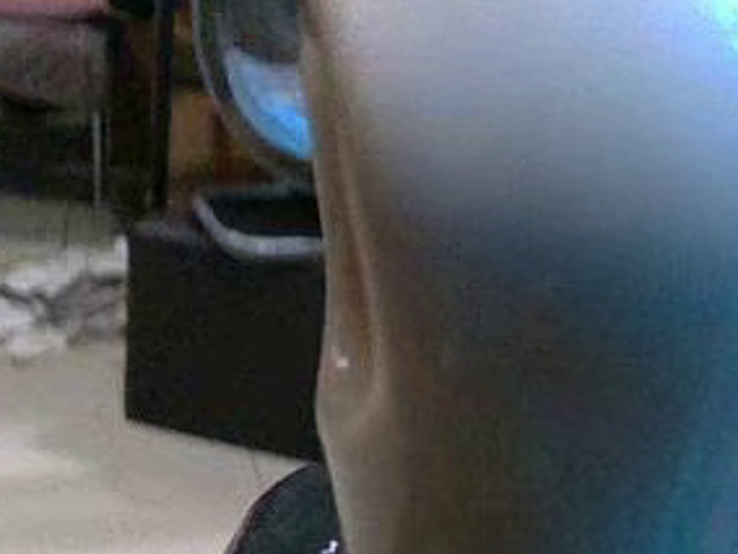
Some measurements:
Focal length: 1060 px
Estimate depth: pixel (x=544, y=274).
Options: 5.2 cm | 2.3 cm | 3.5 cm | 1.5 cm
5.2 cm
Estimate depth: pixel (x=559, y=243).
Options: 1.1 cm | 1.8 cm | 5.2 cm | 3.1 cm
5.2 cm
Estimate depth: pixel (x=611, y=170).
Options: 2.3 cm | 3.4 cm | 5.1 cm
5.1 cm
Estimate depth: pixel (x=531, y=115).
Options: 5.1 cm | 3.6 cm | 7.4 cm
5.1 cm
